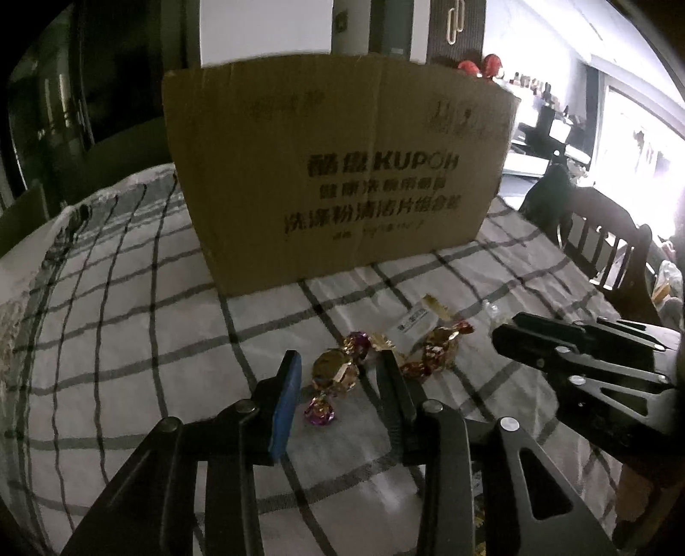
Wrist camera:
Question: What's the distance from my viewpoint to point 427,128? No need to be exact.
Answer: about 5in

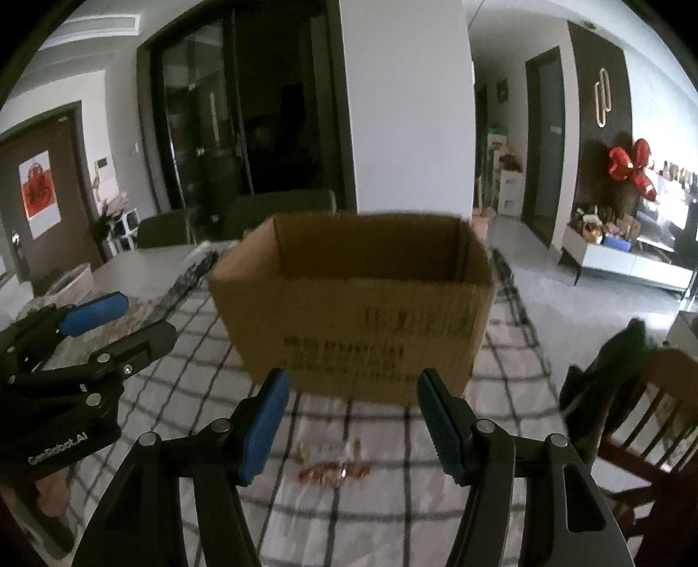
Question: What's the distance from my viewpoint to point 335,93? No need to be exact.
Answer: about 43in

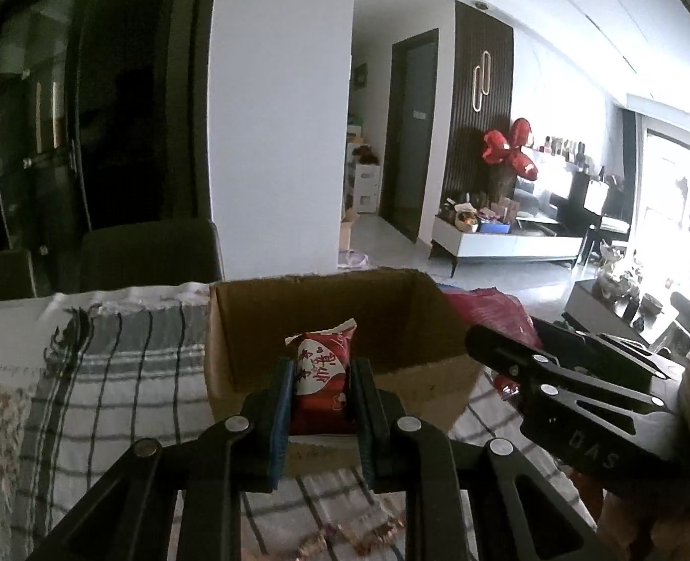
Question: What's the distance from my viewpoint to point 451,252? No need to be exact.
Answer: about 91in

